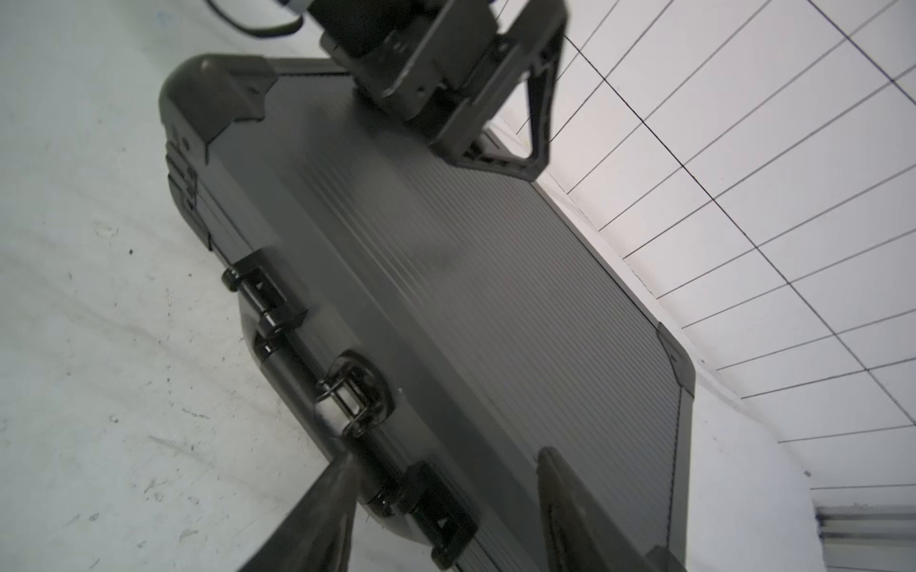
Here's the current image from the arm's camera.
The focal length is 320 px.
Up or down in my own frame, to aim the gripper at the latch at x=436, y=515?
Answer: Go down.
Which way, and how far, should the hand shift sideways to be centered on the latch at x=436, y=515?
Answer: 1.0 cm to the left.
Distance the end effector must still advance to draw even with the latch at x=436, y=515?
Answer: Around 2.1 cm forward.
